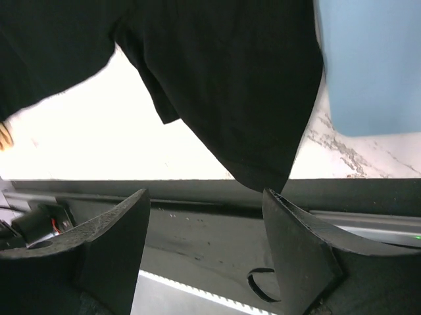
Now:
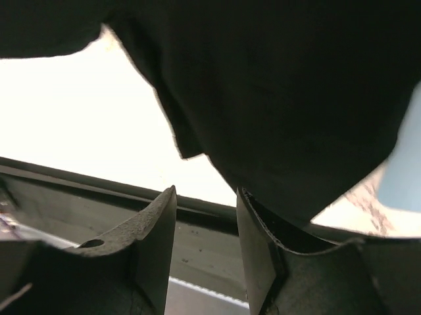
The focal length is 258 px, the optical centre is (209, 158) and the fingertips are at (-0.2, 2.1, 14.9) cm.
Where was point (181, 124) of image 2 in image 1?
[157, 92]
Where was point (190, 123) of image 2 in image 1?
[163, 90]
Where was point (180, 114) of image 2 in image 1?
[156, 84]
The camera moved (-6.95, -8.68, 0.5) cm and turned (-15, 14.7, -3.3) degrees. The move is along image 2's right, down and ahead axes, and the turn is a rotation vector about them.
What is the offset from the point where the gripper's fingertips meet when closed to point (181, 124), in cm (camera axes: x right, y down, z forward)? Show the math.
Match in image 1: (157, 92)
Lens distortion: small
With the camera's turn undone = (157, 92) rotated by (15, -14.7, 3.3) degrees = (78, -4)
Parallax in y = -4 − 124 = -128 px
Pixels from centre = -4 − 158 = -162 px
Depth = (focal length × move down − pixels from centre × move ahead) / parallax = (258 × (-8.68) − (-162) × 0.5) / (-128) = (-2239.44 − (-81)) / (-128) = -2158.44 / (-128) = 16.9 cm
Right of the camera = (x − centre x) × depth / focal length = (181 − 209) × 16.9 / 258 = -1.8 cm
Down from the camera = (y − centre y) × depth / focal length = (124 − 158) × 16.9 / 258 = -2.2 cm
From the fingertips = (right, down, depth) − fingertips = (-1.8, -2.2, 16.9) − (-0.2, 2.1, 14.9) = (-1.6, -4.3, 2.0) cm
Between the fingers? no
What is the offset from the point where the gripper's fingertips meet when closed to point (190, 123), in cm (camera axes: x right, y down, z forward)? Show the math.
Match in image 1: (163, 90)
Lens distortion: small
With the camera's turn undone = (163, 90) rotated by (15, -14.7, 3.3) degrees = (86, -6)
Parallax in y = -6 − 123 = -129 px
Pixels from centre = -6 − 158 = -164 px
Depth = (focal length × move down − pixels from centre × move ahead) / parallax = (258 × (-8.68) − (-164) × 0.5) / (-129) = (-2239.44 − (-82)) / (-129) = -2157.44 / (-129) = 16.7 cm
Right of the camera = (x − centre x) × depth / focal length = (190 − 209) × 16.7 / 258 = -1.2 cm
Down from the camera = (y − centre y) × depth / focal length = (123 − 158) × 16.7 / 258 = -2.3 cm
From the fingertips = (right, down, depth) − fingertips = (-1.2, -2.3, 16.7) − (-0.2, 2.1, 14.9) = (-1.0, -4.4, 1.8) cm
Between the fingers? no
